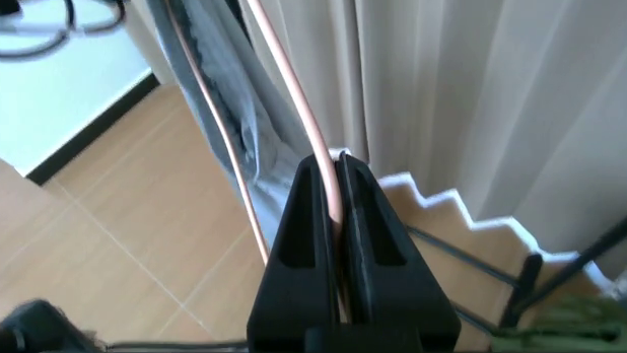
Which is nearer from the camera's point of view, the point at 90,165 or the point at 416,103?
the point at 416,103

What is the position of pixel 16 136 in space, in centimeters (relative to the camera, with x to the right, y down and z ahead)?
(-125.9, -17.0, 136.6)

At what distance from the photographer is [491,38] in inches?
24.91

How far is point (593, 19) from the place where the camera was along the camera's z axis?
0.50m

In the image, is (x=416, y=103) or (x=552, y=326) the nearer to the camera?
(x=552, y=326)

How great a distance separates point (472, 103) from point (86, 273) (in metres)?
1.44

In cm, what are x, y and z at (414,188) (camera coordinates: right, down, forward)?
(35.6, 4.1, 116.9)

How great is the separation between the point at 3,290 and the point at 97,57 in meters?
1.08

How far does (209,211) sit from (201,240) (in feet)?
0.41

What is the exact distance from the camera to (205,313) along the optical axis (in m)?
1.07

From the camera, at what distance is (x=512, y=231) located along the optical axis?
1.04 m

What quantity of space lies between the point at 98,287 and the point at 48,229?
1.490 ft

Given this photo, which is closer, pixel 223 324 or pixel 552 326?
pixel 552 326

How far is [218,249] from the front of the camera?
1.20 m

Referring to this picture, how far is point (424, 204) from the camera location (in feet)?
3.82

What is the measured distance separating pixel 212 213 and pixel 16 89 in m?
0.95

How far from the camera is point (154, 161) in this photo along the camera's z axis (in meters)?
1.50

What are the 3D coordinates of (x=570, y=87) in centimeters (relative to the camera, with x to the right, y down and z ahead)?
(47.6, -16.5, 61.4)

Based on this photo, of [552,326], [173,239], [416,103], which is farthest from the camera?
[173,239]

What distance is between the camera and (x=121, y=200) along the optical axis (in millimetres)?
1417

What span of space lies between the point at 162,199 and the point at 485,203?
1207mm

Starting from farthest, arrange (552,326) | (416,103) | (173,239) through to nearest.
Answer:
(173,239) → (416,103) → (552,326)

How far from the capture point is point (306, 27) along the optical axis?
0.86 meters
